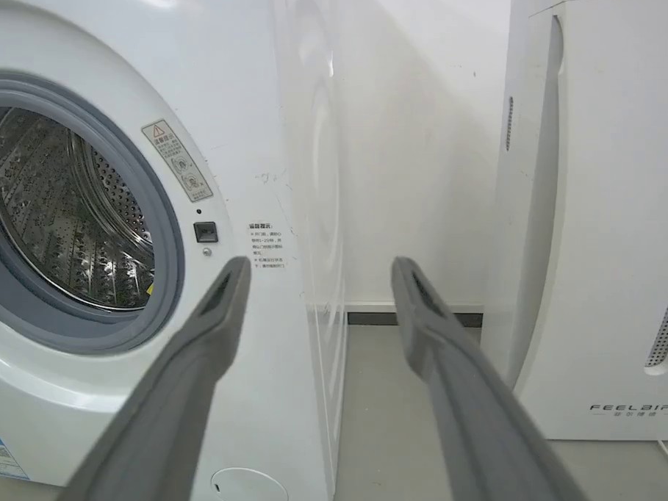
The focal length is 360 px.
Operator: For the point at (171, 27) and the point at (455, 350), how much farther from the camera is the first?
Robot: around 192 millimetres
Operator: What's the camera depth reading for the point at (10, 316)?
Robot: around 451 millimetres
Operator: is the point at (221, 485) nearer to camera compared to the point at (306, 314)
Robot: nope
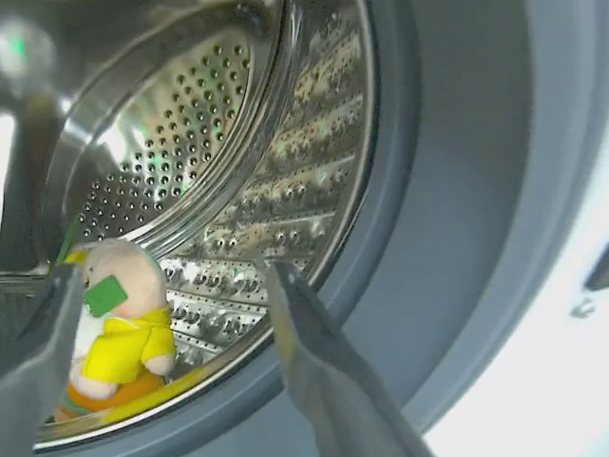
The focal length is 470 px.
Operator: For the point at (465, 104) and the point at (492, 16), how much farther from the camera is the first?
Robot: around 28 millimetres
Operator: What's the camera depth reading for the point at (407, 192)?
Robot: around 199 millimetres
Operator: is the point at (461, 3) nearer to camera compared to the point at (534, 455)
Robot: yep
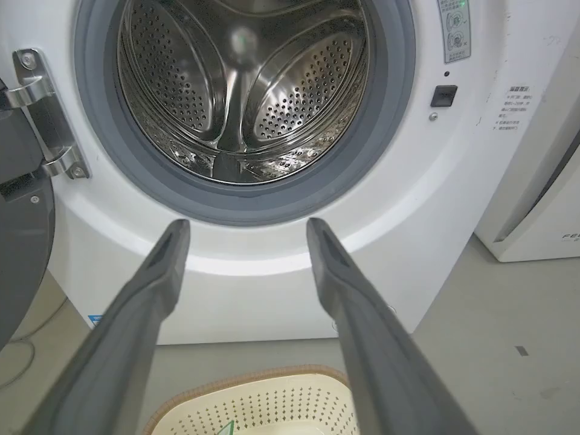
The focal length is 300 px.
Operator: For the point at (224, 214) and the point at (101, 107), how much farther from the camera is the first?
Robot: around 110 millimetres
Operator: What's the camera depth reading for the point at (289, 254)?
Robot: around 451 millimetres
Operator: is the point at (477, 272) nearer to camera compared to the point at (321, 184)
Robot: nope
